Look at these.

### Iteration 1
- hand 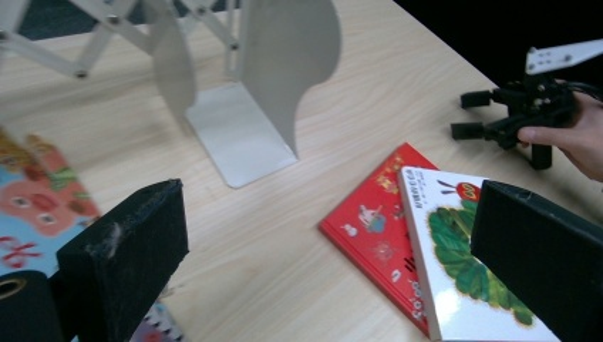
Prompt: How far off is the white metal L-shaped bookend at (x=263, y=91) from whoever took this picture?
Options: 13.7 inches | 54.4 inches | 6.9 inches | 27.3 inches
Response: 13.7 inches


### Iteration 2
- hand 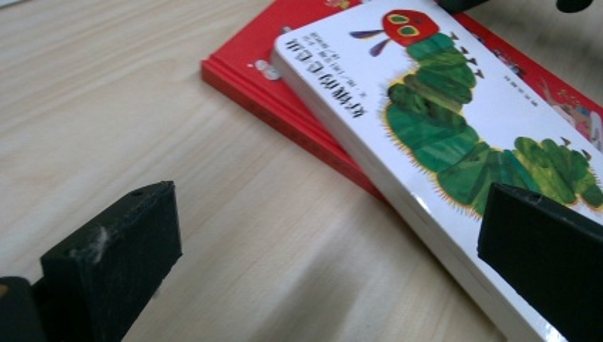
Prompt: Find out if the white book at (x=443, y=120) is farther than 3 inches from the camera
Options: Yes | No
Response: Yes

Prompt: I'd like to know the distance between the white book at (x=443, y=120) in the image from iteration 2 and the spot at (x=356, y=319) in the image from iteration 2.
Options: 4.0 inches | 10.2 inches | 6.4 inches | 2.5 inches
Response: 4.0 inches

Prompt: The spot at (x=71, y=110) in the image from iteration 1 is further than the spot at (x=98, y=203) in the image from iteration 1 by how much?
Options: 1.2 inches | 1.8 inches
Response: 1.8 inches


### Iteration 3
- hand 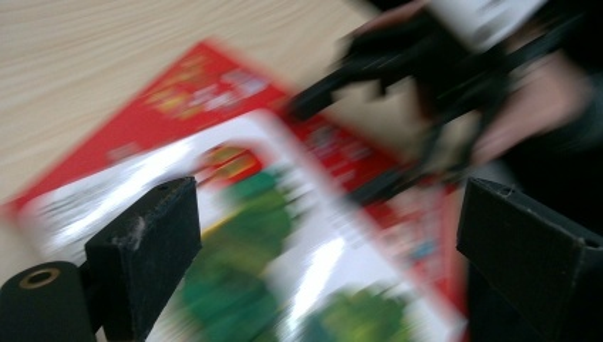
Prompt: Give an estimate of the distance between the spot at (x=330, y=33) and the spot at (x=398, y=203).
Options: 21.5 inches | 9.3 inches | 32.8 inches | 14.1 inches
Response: 9.3 inches

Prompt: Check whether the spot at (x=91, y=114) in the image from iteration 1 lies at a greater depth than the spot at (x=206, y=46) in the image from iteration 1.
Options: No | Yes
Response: No


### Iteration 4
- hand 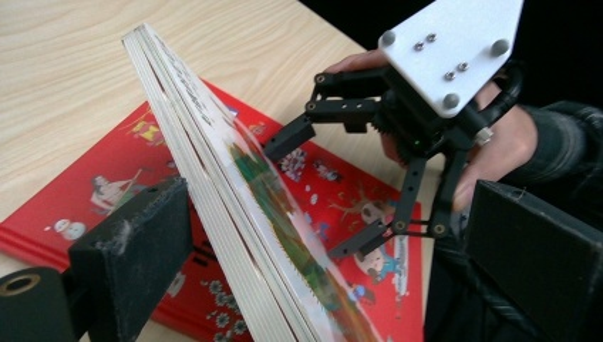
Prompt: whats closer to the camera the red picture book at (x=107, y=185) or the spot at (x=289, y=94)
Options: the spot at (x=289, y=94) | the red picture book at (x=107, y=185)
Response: the red picture book at (x=107, y=185)

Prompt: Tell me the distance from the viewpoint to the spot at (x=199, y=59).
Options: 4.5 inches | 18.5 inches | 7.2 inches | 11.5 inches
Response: 11.5 inches

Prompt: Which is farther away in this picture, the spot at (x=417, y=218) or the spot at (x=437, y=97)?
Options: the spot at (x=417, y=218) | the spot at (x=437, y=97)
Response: the spot at (x=417, y=218)

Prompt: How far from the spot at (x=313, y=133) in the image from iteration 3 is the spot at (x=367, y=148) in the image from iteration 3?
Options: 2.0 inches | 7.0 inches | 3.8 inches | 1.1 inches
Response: 2.0 inches

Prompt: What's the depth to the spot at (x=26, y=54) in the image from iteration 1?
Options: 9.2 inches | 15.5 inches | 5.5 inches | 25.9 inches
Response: 9.2 inches

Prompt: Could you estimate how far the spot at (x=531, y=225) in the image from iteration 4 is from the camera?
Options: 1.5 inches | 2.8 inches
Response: 2.8 inches

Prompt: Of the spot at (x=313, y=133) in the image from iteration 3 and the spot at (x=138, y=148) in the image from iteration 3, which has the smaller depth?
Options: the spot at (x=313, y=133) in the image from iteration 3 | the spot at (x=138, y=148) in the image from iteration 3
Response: the spot at (x=138, y=148) in the image from iteration 3

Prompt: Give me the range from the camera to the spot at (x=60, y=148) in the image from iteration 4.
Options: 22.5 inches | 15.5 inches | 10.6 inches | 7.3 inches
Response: 7.3 inches

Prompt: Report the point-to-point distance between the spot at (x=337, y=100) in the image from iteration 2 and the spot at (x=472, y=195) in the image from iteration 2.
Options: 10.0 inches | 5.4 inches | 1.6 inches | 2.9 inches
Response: 2.9 inches

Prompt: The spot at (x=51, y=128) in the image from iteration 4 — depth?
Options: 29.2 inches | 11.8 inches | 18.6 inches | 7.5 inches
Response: 7.5 inches

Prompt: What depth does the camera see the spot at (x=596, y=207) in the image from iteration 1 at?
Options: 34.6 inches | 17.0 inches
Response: 17.0 inches

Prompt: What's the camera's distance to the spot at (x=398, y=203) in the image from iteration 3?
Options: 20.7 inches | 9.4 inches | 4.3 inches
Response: 9.4 inches

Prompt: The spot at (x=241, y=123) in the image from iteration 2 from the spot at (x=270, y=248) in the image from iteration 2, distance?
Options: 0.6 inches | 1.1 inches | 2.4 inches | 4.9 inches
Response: 2.4 inches

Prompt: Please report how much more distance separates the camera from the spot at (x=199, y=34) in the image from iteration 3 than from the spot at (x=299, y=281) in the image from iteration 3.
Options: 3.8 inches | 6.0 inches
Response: 3.8 inches

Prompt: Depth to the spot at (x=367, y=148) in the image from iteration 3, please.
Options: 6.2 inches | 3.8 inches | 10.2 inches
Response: 10.2 inches

